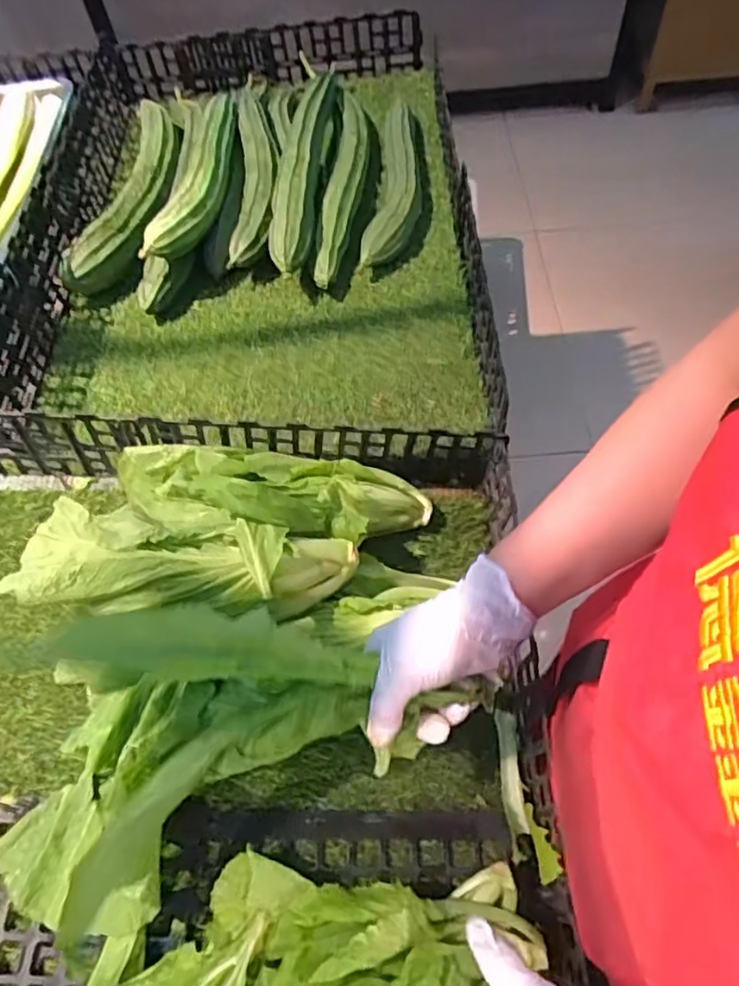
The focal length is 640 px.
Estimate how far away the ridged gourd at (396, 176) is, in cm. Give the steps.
Opposite edges: (406, 105), (374, 268)
True size ~ 20.9 cm
Size in the image = sqrt((406 - 374)**2 + (268 - 105)**2) = 166 px
Depth = focal length * true size / size in the image = 640 * 20.9 / 166 = 80.6 cm
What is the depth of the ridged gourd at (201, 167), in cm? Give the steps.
Opposite edges: (233, 98), (158, 257)
True size ~ 21.0 cm
Size in the image = sqrt((233 - 158)**2 + (257 - 98)**2) = 176 px
Depth = focal length * true size / size in the image = 640 * 21.0 / 176 = 76.4 cm
